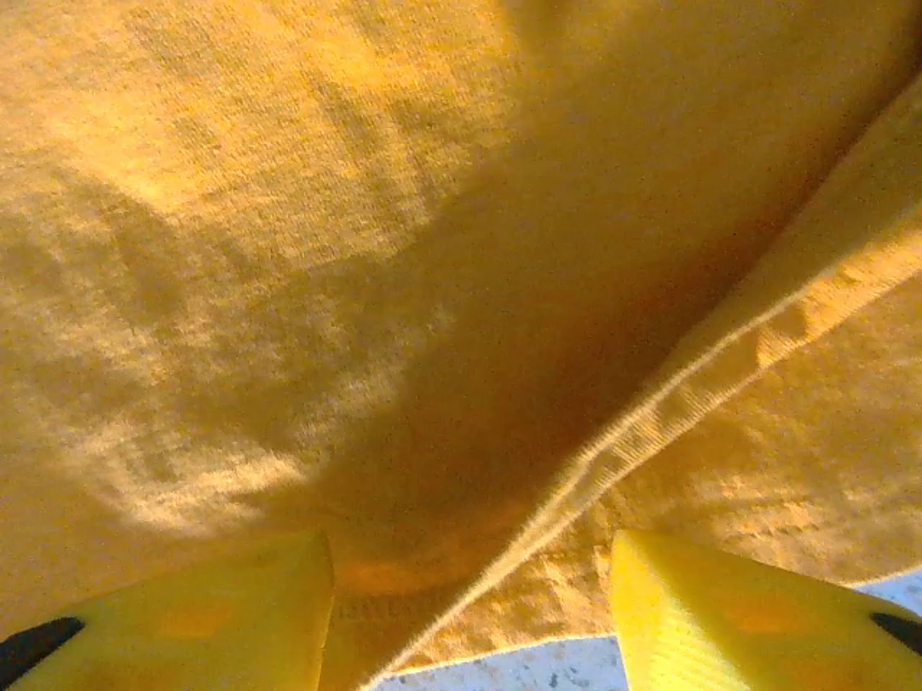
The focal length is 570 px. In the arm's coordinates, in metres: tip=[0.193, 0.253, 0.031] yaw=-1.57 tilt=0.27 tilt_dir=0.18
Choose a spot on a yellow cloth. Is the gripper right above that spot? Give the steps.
Yellow cloth: at (471, 287)
Spot straight below the gripper: (475, 517)
Error right in the image ~ 0.000 m
Error up in the image ~ 0.044 m
Image right, in the arm's axes = (cos(yaw), sin(yaw)) = (cos(-1.57), sin(-1.57)) = (0.001, -1.000)
Image up, in the arm's axes = (-sin(yaw), cos(yaw)) = (1.000, 0.001)
Move = error right * image right + error up * image up = 0.000 * (0.001, -1.000) + 0.044 * (1.000, 0.001) = (0.044, 0.000) m
Target = tip + move = (0.193, 0.253) + (0.044, 0.000) = (0.237, 0.253) m
Length of the move = sqrt(0.044**2 + 0.000**2) = 0.044 m
Lined up (within 0.02 m)? 0.044 >= 0.02, so no
